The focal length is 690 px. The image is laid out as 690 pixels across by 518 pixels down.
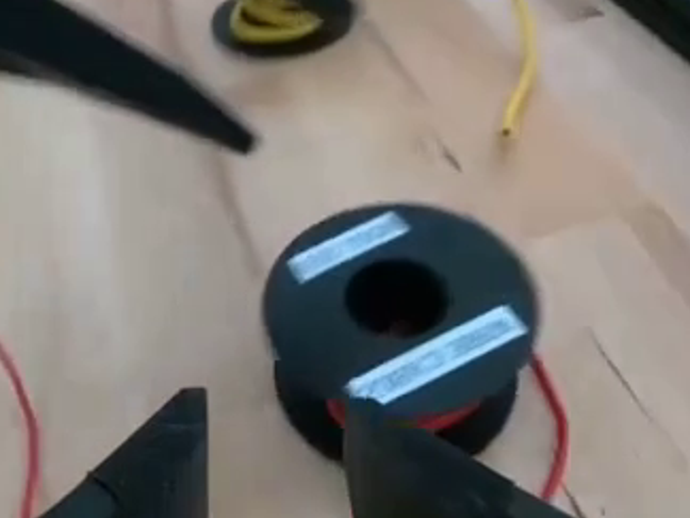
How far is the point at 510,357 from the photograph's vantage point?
0.548ft

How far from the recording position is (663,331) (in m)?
0.212

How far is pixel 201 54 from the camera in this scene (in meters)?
0.314

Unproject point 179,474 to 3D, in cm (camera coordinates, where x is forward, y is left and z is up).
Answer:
(7.3, 1.8, -2.4)

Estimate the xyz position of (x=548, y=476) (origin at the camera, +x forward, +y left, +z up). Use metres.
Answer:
(0.182, -0.050, -0.055)

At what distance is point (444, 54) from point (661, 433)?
17.7cm

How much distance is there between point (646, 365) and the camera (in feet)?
0.670

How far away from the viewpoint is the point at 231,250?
235 mm

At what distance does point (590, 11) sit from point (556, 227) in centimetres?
12.8

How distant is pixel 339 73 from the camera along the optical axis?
0.299 metres

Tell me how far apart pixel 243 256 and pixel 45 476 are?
0.095 metres

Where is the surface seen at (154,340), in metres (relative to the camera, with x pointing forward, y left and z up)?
(0.210, 0.060, -0.025)

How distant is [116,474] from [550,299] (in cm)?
17.1

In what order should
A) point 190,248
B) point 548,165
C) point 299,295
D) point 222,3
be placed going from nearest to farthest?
point 299,295 < point 190,248 < point 548,165 < point 222,3

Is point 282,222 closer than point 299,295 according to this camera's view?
No

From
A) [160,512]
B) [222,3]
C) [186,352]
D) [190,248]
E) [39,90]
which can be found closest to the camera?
[160,512]

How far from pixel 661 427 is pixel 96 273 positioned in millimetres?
174

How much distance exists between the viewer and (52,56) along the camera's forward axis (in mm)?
108

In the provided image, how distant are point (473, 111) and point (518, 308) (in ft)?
0.408

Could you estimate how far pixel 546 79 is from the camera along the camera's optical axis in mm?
291

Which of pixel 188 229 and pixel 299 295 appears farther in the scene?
pixel 188 229

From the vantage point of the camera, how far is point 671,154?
26.0cm

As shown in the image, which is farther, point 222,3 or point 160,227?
point 222,3
